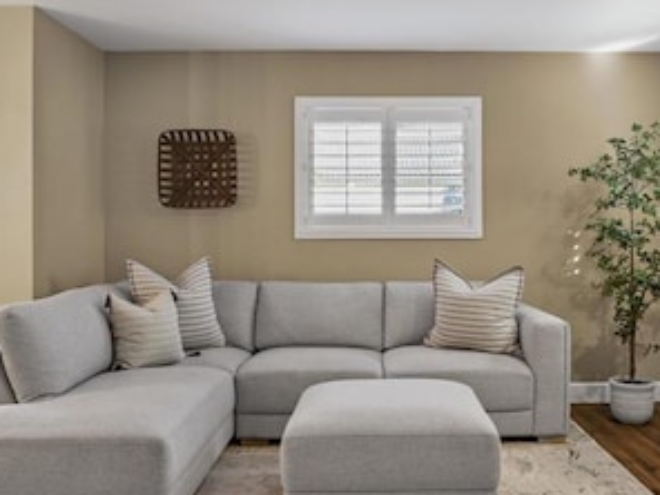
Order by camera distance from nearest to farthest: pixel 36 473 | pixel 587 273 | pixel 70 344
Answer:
pixel 36 473
pixel 70 344
pixel 587 273

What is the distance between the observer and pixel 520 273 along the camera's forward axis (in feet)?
13.5

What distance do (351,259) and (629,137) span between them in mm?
2176

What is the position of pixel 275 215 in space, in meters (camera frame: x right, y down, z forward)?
(-0.38, -0.23, 4.83)

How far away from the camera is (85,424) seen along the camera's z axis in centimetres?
264

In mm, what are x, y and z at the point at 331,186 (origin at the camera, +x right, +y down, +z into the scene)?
(22, -442, 4804)

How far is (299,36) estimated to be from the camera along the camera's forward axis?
4.43m

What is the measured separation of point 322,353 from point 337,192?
1257 mm

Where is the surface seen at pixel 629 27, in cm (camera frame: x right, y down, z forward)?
(190, -139, 405)

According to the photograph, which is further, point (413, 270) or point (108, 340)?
point (413, 270)

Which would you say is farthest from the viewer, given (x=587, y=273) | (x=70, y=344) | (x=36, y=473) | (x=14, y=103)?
(x=587, y=273)

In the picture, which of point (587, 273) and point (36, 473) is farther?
point (587, 273)

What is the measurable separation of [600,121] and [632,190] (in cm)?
67

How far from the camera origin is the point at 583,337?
4635mm

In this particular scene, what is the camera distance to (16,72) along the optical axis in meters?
3.91

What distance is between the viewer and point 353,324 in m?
4.40

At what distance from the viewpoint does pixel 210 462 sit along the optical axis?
3286 mm

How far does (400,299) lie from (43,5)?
2.76m

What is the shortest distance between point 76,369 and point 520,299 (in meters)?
2.75

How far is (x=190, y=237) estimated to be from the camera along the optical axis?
4.88 metres

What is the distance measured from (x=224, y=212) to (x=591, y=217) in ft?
8.62

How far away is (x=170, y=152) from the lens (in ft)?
15.8

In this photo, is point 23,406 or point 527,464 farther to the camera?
point 527,464
